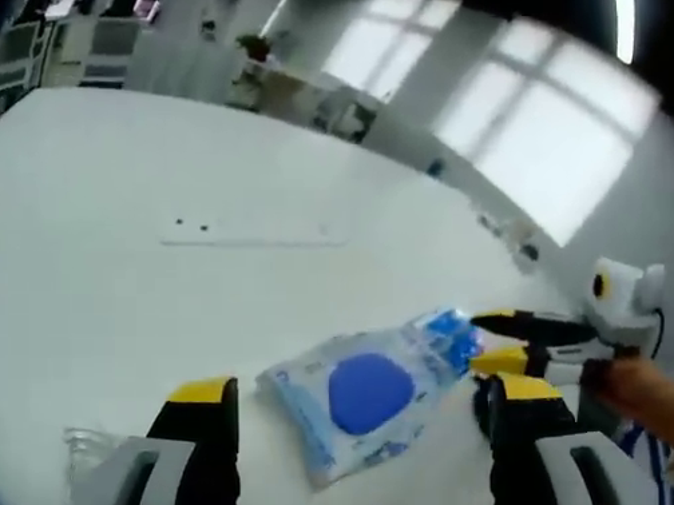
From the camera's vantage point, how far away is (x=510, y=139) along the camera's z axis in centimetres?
199.2

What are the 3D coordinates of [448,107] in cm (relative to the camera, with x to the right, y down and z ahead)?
(107.3, -144.4, 238.8)

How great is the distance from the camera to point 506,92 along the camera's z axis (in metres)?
1.953

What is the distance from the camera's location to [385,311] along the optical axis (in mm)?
383

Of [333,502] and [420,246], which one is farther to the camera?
[420,246]

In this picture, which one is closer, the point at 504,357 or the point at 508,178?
the point at 504,357

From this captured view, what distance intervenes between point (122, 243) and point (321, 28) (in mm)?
5142

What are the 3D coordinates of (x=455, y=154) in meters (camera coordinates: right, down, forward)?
(1.091, -0.929, 2.384)

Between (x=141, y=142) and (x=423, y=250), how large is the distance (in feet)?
2.035

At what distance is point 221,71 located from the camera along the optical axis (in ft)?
7.041

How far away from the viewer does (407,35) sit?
263.8 cm

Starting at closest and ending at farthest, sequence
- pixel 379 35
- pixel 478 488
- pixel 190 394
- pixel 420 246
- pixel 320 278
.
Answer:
pixel 190 394 < pixel 478 488 < pixel 320 278 < pixel 420 246 < pixel 379 35

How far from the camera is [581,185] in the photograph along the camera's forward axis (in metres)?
1.577

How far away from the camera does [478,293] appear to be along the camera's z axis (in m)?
0.599

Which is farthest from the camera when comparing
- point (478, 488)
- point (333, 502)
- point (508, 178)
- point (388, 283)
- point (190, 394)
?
point (508, 178)

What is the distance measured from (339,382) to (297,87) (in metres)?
3.182

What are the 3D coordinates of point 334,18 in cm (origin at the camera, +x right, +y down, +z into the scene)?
(-12.2, -386.0, 349.8)

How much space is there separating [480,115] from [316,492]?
2.817 m

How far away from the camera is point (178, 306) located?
233mm

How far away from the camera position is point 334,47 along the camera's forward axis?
3.479 m

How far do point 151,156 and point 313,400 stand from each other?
0.432m

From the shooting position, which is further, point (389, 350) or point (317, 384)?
point (389, 350)

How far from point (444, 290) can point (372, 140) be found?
2.292 meters
